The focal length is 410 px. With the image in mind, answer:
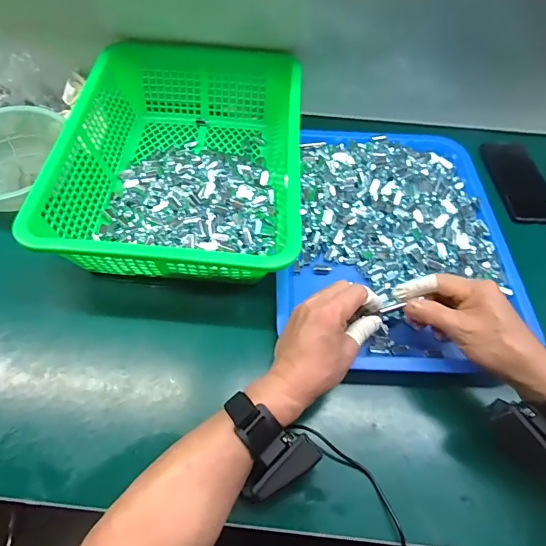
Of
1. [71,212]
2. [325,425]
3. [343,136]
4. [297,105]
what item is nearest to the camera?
[325,425]

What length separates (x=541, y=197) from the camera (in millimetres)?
659

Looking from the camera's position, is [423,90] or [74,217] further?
[423,90]

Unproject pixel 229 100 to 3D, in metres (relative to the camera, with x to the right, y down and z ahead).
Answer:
(-0.074, -0.289, 0.664)

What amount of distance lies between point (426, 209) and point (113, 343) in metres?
0.446

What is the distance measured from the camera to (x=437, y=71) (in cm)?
65.7

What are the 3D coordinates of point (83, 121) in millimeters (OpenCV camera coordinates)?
(-254, -203, 520)

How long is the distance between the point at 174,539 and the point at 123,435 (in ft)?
0.444

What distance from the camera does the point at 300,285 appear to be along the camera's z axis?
53.3cm

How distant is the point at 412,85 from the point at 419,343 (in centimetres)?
44.1

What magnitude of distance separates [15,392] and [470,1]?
772mm

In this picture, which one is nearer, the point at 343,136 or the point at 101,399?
the point at 101,399

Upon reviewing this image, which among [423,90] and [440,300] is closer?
[440,300]

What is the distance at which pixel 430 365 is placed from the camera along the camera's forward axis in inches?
18.23

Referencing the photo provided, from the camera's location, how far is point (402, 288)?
0.452 metres

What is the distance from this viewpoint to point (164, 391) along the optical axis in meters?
0.464

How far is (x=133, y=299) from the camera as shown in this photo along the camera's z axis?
19.93 inches

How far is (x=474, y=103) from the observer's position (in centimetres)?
70.3

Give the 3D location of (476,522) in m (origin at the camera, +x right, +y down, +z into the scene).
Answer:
(0.191, 0.234, 0.416)

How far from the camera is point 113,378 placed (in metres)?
0.463

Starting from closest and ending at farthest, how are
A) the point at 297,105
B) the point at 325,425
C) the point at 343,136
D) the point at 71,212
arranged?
1. the point at 325,425
2. the point at 71,212
3. the point at 297,105
4. the point at 343,136

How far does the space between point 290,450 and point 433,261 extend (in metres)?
0.301

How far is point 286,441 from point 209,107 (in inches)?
20.80
